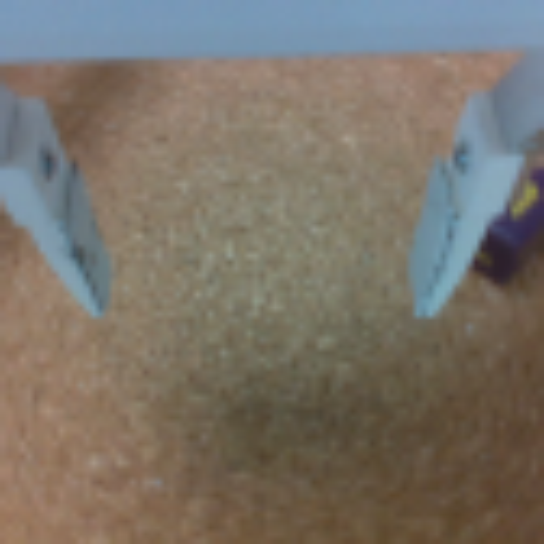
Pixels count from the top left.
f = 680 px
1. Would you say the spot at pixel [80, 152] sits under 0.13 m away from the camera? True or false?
false
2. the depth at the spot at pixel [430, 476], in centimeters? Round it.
25 cm
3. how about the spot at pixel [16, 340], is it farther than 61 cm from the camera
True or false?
false
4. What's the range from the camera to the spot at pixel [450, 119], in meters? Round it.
0.31 m
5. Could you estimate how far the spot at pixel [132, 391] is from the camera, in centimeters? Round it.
28 cm
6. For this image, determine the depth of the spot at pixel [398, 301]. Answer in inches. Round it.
11 in
